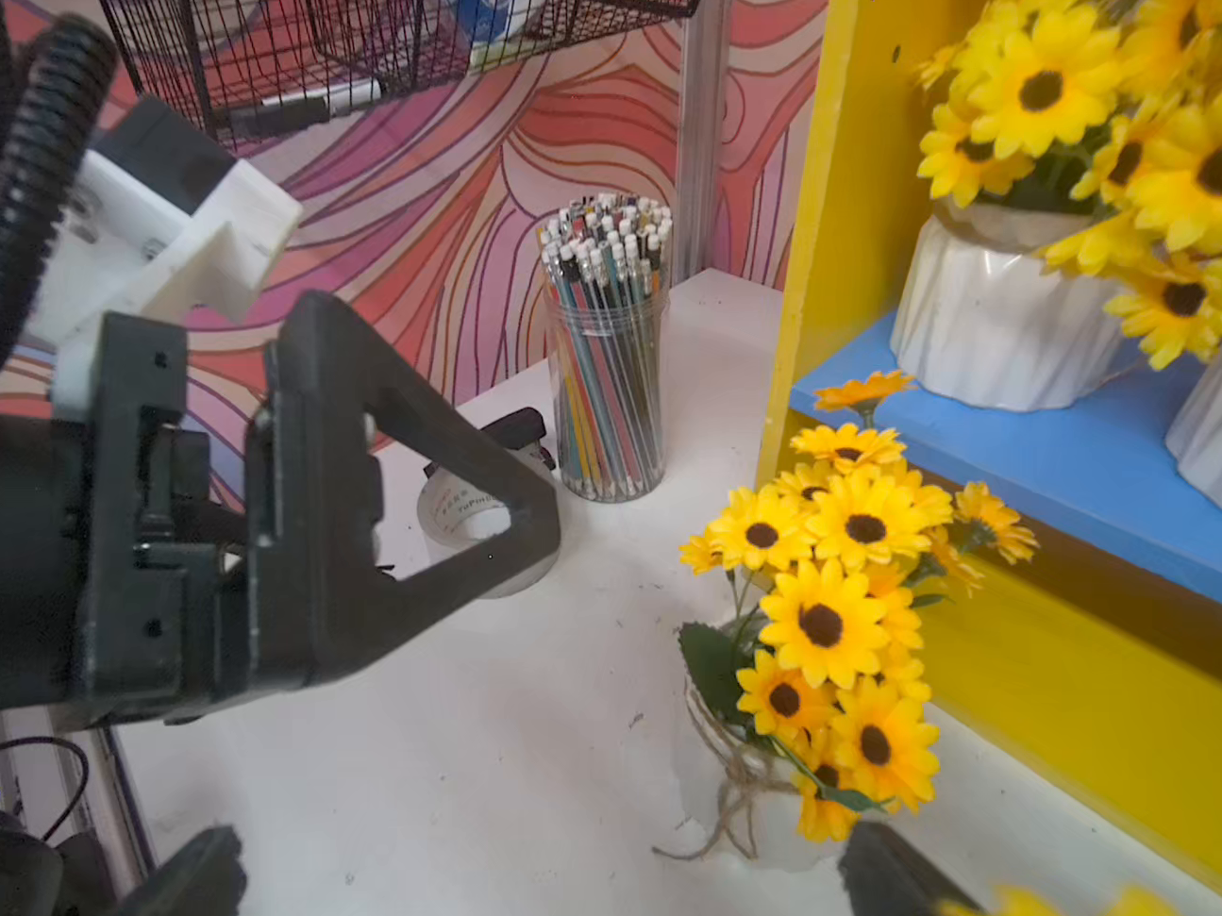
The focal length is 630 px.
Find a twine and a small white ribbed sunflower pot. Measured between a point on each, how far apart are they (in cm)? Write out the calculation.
Twine: pixel (751, 780), depth ~ 25.8 cm
Small white ribbed sunflower pot: pixel (1003, 332), depth ~ 27.2 cm
Gap in the image plane ~ 20.7 cm
Depth gap = 27.2 - 25.8 = 1.4 cm
Total distance = sqrt(gap in the image plane**2 + depth gap**2) = sqrt(20.7**2 + 1.4**2) = 20.7 cm
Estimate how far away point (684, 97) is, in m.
0.670
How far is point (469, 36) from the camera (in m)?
0.363
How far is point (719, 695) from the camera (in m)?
0.256
